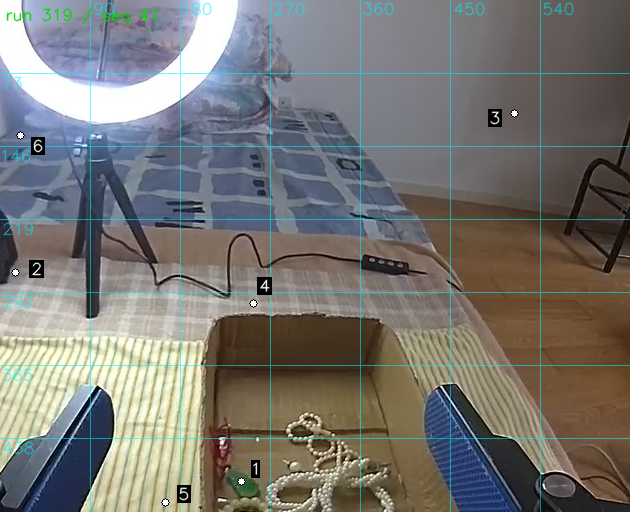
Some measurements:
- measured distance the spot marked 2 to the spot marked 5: 39 centimeters
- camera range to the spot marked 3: 182 centimeters
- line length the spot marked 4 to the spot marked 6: 95 centimeters
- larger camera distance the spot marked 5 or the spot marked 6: the spot marked 6
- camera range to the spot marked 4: 56 centimeters
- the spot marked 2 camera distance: 53 centimeters
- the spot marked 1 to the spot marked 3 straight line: 191 centimeters
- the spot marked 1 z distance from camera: 33 centimeters
